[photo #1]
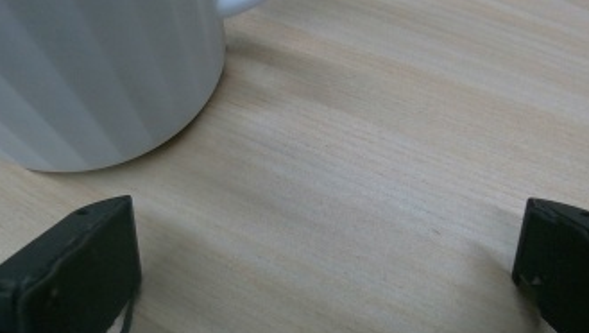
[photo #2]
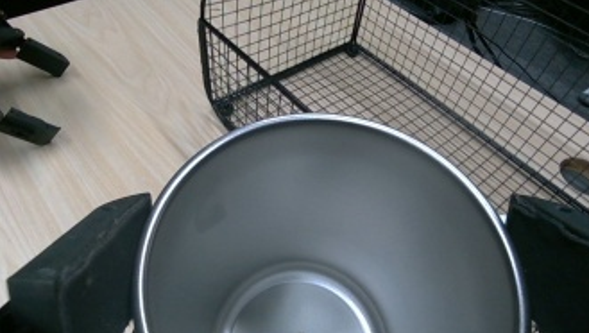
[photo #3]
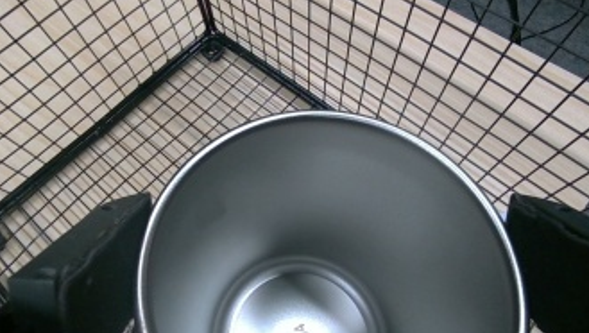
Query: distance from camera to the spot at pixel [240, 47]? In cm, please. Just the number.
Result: 27.3
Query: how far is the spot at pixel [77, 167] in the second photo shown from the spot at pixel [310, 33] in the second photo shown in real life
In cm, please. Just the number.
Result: 30.8
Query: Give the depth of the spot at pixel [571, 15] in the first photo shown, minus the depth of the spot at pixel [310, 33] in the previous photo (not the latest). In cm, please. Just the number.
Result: -34.8
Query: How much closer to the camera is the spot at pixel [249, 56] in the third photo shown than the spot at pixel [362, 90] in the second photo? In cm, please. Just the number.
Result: 15.8
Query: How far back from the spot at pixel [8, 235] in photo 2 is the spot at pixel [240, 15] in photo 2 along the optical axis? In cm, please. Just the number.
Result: 21.7
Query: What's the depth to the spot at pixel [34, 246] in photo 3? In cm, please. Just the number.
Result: 21.8
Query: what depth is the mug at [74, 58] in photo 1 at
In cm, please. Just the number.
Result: 7.1
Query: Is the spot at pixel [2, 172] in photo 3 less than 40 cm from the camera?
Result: Yes.
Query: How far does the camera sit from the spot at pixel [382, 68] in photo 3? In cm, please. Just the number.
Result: 26.9
